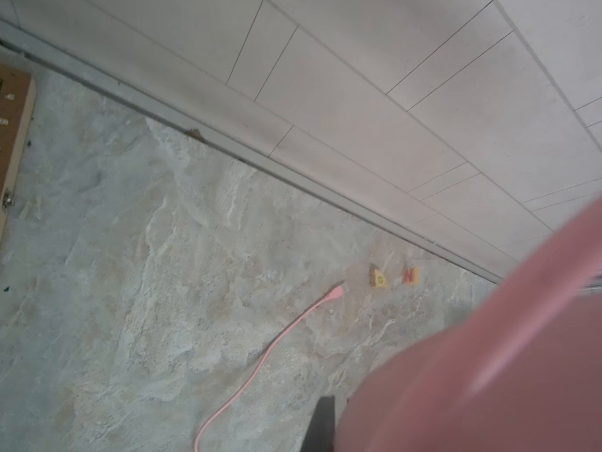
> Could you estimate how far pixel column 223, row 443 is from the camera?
It's roughly 351 mm from the lens.
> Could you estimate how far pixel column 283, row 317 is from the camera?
It's roughly 426 mm from the lens.
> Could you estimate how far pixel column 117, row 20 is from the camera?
It's roughly 352 mm from the lens.
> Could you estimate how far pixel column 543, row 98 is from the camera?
It's roughly 311 mm from the lens.
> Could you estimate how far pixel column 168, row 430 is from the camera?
It's roughly 332 mm from the lens.
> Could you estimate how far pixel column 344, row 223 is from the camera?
It's roughly 527 mm from the lens.
